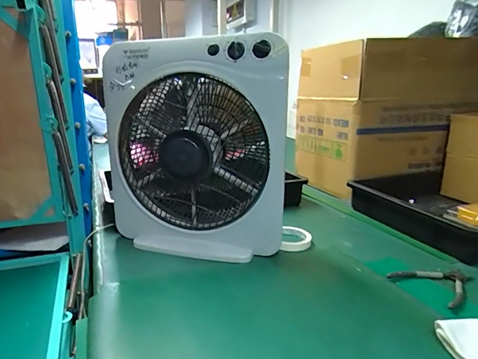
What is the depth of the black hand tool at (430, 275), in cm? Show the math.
Opposite edges: (391, 272), (460, 306)
Physical size across the view ≈ 13.3 cm
Apparent size = √((460 - 391)² + (306 - 272)²) = 77 px
Focal length ≈ 360 px
Distance = focal length · physical size / apparent size = 360 · 13.3 / 77 = 62.2 cm
